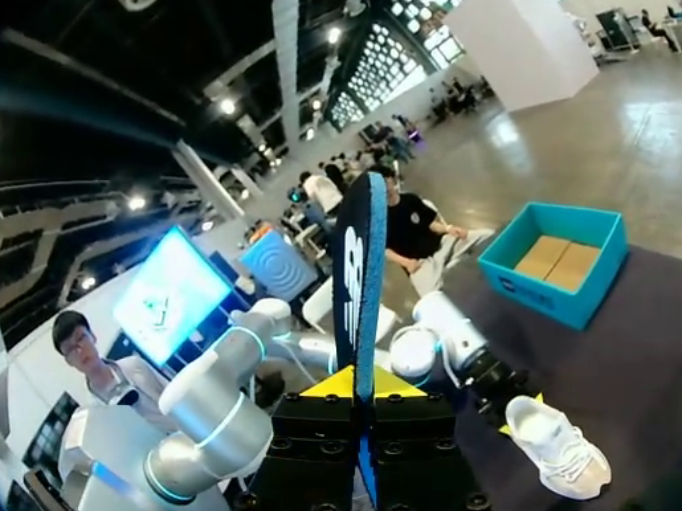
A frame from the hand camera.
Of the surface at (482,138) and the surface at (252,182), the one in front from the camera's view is the surface at (482,138).
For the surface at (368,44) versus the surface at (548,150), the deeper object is the surface at (368,44).
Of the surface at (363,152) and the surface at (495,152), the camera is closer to the surface at (495,152).
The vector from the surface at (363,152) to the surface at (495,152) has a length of 3.82 metres.
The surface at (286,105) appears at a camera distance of 6.82 metres.
